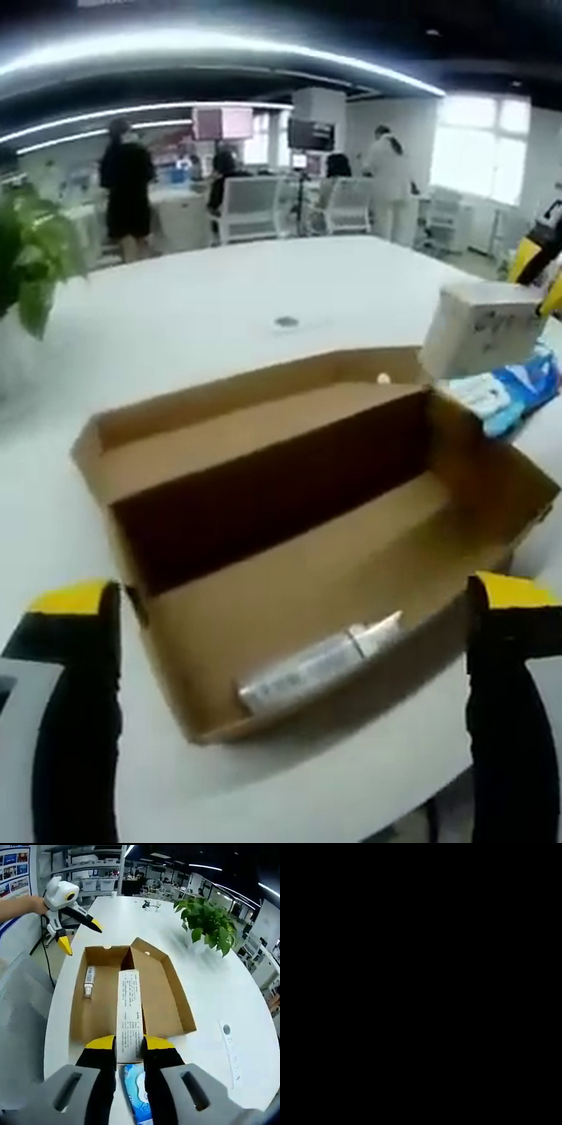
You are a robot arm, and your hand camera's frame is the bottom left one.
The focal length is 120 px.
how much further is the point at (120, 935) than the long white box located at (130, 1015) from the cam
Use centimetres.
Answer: 47.1
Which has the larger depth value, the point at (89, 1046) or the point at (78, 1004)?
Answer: point at (78, 1004)
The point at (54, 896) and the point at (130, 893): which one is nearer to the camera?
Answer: point at (54, 896)
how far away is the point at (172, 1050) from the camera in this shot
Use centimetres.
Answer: 8.3
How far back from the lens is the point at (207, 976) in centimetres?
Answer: 51.4
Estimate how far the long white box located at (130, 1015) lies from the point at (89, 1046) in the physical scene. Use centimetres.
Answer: 5.7
